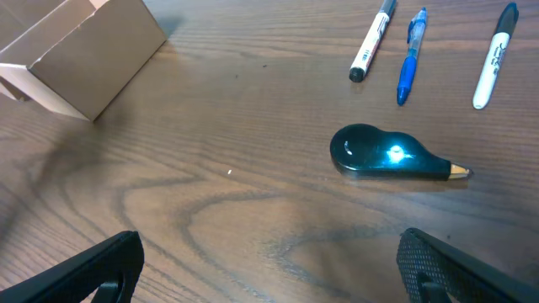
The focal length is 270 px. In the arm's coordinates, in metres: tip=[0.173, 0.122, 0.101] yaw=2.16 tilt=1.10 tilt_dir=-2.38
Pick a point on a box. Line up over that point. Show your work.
Box: at (73, 59)
Spot straight below the gripper: (321, 300)
Offset right in the image ≈ -0.276 m
Offset up in the image ≈ 0.273 m
Image right, in the arm's axes = (cos(yaw), sin(yaw)) = (cos(2.16), sin(2.16)) = (-0.556, 0.831)
Image up, in the arm's axes = (-sin(yaw), cos(yaw)) = (-0.831, -0.556)
Move = offset right × image right + offset up × image up = -0.276 × (-0.556, 0.831) + 0.273 × (-0.831, -0.556) = (-0.073, -0.381) m
Goal = tip + move = (0.173, 0.122) + (-0.073, -0.381) = (0.100, -0.259) m
Length of the move = √((-0.073)² + (-0.381)²) = 0.388 m
Lined up already (within 0.02 m)? 0.388 ≥ 0.02, so no
